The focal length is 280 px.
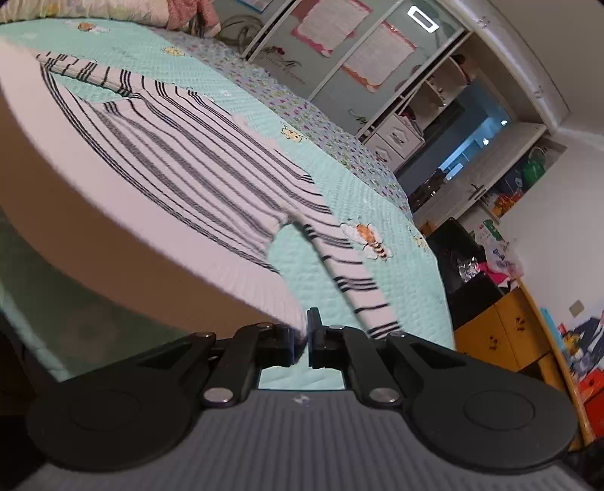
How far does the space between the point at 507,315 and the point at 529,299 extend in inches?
5.34

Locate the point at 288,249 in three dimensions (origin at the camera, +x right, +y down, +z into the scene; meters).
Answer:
(-0.022, 0.005, 0.413)

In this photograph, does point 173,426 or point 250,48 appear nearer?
point 173,426

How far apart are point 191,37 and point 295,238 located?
1.441 metres

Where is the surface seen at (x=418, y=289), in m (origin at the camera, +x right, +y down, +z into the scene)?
(0.273, 0.102, 0.626)

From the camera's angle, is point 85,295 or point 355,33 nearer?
point 85,295

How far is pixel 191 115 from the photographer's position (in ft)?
1.582

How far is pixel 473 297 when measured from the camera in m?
1.182

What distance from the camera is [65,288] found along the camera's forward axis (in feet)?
0.530

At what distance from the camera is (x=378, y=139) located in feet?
7.630

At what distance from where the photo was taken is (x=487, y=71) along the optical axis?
6.698ft

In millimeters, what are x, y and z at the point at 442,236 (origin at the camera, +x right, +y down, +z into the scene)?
(908, -66, 1677)

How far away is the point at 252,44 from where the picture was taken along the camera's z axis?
2053 millimetres

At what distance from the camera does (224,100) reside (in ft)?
2.277

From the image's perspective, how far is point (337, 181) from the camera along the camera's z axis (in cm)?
80.0

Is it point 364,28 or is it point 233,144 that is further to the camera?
point 364,28

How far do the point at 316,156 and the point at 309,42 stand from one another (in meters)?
1.892

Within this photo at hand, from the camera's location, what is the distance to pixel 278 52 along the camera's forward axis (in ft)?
6.796

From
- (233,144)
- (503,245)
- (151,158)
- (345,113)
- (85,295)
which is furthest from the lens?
(345,113)

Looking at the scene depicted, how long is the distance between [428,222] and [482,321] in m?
1.192

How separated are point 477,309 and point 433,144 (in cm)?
371.1

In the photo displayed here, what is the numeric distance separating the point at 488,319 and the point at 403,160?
1694mm

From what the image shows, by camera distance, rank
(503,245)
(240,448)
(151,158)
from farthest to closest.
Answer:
(503,245) > (151,158) > (240,448)
